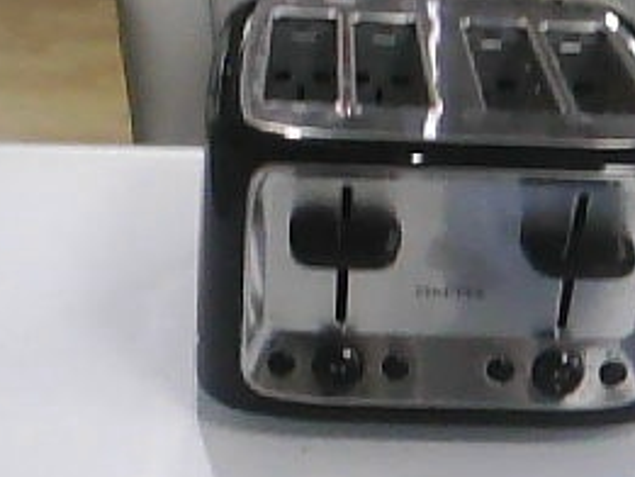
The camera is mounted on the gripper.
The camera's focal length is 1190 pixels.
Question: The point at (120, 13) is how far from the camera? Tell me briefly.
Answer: 146.5 centimetres.

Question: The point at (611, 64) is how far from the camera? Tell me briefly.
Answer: 69.6 centimetres.

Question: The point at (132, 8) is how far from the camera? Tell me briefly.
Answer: 145.3 centimetres.

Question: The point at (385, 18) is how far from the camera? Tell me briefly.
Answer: 74.2 centimetres.

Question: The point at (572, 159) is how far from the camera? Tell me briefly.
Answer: 57.3 centimetres.

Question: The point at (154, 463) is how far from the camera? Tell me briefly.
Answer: 63.0 centimetres.

